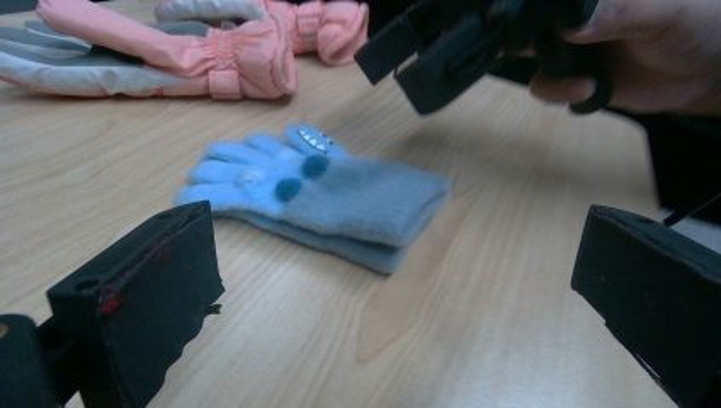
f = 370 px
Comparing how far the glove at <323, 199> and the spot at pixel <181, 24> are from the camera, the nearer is the glove at <323, 199>.
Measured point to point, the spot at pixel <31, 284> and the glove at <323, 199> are 0.127m apart.
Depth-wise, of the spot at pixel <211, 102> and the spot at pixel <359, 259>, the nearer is the spot at pixel <359, 259>.
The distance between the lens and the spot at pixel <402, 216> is 0.171m.
